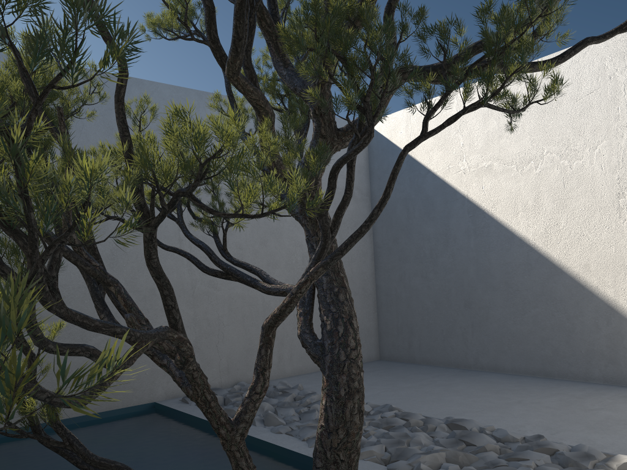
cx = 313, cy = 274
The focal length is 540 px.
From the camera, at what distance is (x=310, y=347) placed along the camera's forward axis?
2.00 meters

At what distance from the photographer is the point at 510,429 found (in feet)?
10.6

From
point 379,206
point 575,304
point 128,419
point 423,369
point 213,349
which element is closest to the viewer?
point 379,206

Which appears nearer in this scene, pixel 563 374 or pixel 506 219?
pixel 563 374

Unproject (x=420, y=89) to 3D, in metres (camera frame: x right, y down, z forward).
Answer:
(0.28, -0.49, 1.42)

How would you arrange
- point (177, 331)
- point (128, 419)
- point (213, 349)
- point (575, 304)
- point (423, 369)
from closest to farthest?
point (177, 331) < point (128, 419) < point (575, 304) < point (213, 349) < point (423, 369)

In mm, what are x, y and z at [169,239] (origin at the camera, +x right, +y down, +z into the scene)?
(-1252, -303, 4722)

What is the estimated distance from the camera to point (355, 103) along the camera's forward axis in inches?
53.7

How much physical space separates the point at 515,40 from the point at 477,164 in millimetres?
3998

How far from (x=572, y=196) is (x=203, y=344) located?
134 inches

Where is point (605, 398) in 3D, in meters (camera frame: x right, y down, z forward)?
(2.08, 0.88, 3.87)

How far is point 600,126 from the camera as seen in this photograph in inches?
169

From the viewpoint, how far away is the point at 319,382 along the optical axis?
504 cm

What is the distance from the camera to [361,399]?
6.33 ft

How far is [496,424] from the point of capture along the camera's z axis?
11.0 feet

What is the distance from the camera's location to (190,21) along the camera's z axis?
2292 mm

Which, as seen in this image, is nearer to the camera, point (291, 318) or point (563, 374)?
point (563, 374)

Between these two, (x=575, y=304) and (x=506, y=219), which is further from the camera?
(x=506, y=219)

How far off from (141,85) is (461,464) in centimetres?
389

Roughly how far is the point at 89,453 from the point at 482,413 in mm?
2743

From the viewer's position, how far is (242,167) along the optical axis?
0.94 metres

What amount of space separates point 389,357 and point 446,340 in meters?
0.84

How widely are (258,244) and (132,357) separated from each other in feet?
14.0
